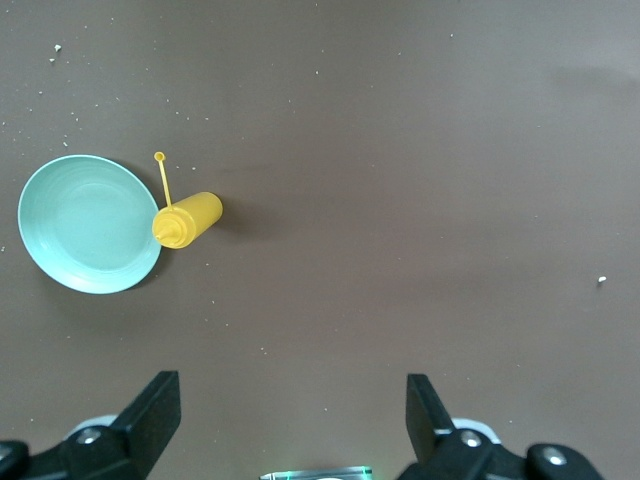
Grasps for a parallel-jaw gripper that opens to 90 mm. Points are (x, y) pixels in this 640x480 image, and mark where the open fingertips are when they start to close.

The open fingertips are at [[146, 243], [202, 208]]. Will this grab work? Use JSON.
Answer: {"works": true}

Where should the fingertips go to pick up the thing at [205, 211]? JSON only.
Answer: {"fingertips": [[142, 219], [197, 247]]}

